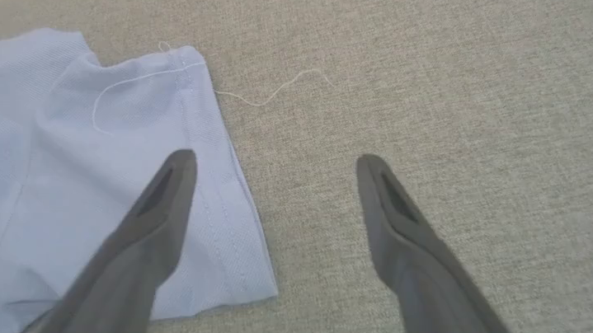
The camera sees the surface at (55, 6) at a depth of 29 centimetres.
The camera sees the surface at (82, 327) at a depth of 6 centimetres.
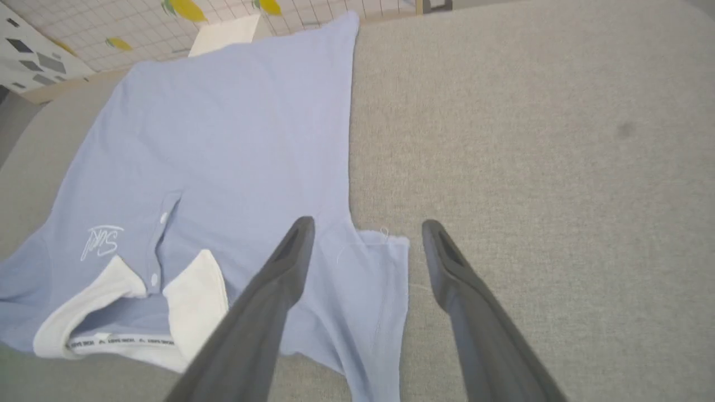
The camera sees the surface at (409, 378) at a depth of 19 centimetres.
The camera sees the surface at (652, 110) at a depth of 23 centimetres.
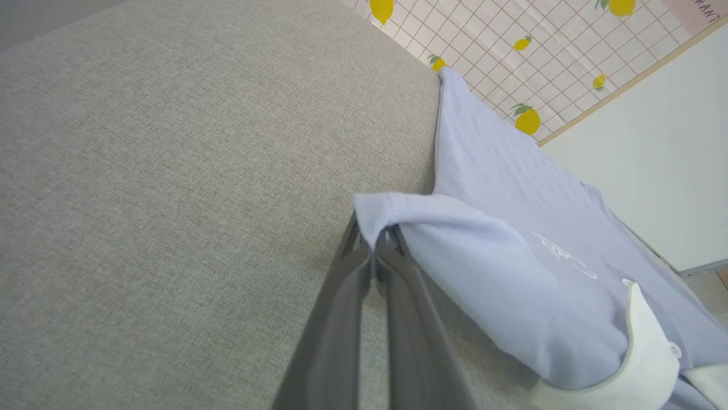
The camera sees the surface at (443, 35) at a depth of 80 centimetres.
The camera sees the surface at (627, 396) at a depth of 15 centimetres.
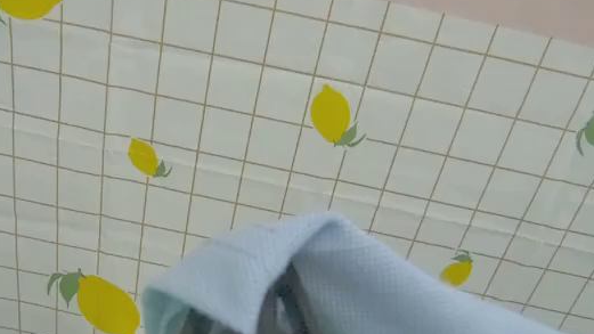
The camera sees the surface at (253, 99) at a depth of 55 centimetres.
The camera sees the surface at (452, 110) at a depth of 56 centimetres.
